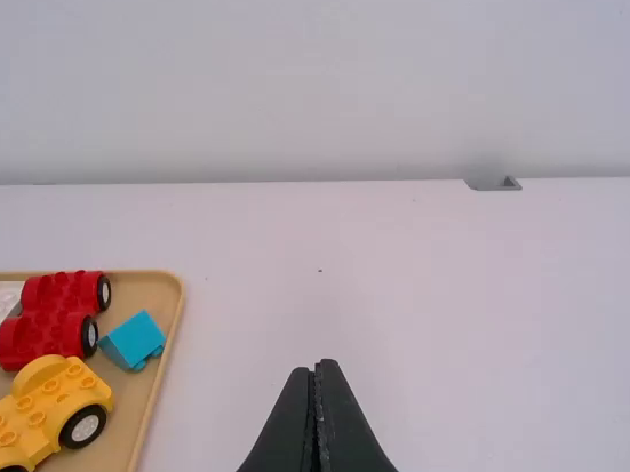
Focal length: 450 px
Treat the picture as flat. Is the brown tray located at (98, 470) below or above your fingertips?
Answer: below
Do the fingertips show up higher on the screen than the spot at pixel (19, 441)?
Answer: yes
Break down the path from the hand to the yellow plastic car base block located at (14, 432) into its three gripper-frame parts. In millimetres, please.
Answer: 169 mm left; 142 mm down; 103 mm forward
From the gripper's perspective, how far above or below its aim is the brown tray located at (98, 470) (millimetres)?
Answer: 172 mm down
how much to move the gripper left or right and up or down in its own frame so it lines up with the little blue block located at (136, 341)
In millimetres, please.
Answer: 126 mm left; 140 mm down
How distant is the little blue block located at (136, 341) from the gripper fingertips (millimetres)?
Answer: ~259 mm
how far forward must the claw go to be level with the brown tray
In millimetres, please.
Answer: ~101 mm
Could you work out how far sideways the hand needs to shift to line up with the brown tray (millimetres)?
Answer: 127 mm left
